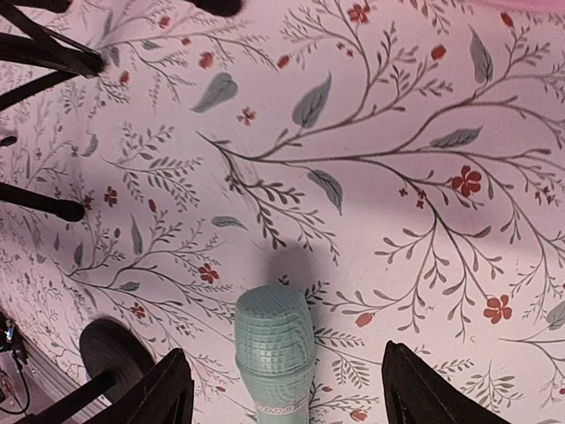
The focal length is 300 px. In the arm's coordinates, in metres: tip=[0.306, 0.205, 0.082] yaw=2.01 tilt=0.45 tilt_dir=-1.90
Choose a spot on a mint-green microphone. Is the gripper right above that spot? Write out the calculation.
Mint-green microphone: at (275, 351)
Going straight down, the gripper lands at: (330, 286)
Offset right in the picture ~ -0.017 m
Offset up in the picture ~ -0.018 m
Picture right, in the arm's axes = (cos(yaw), sin(yaw)) = (cos(2.01), sin(2.01)) = (-0.425, 0.905)
Picture up, in the arm's axes = (-sin(yaw), cos(yaw)) = (-0.905, -0.425)
Move = offset right * picture right + offset up * picture up = -0.017 * (-0.425, 0.905) + (-0.018) * (-0.905, -0.425) = (0.024, -0.008) m
New position = tip + move = (0.306, 0.205) + (0.024, -0.008) = (0.330, 0.197) m
Distance to move = sqrt(0.024**2 + (-0.008)**2) = 0.025 m
Lined up (within 0.02 m)? 0.025 >= 0.02, so no
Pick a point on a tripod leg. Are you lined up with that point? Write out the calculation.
Tripod leg: at (69, 211)
Going straight down, the gripper lands at: (330, 286)
Offset right in the picture ~ -0.215 m
Offset up in the picture ~ 0.040 m
Picture right, in the arm's axes = (cos(yaw), sin(yaw)) = (cos(2.01), sin(2.01)) = (-0.425, 0.905)
Picture up, in the arm's axes = (-sin(yaw), cos(yaw)) = (-0.905, -0.425)
Move = offset right * picture right + offset up * picture up = -0.215 * (-0.425, 0.905) + 0.040 * (-0.905, -0.425) = (0.055, -0.212) m
New position = tip + move = (0.306, 0.205) + (0.055, -0.212) = (0.361, -0.007) m
Distance to move = sqrt(0.055**2 + (-0.212)**2) = 0.219 m
Lined up (within 0.02 m)? 0.219 >= 0.02, so no
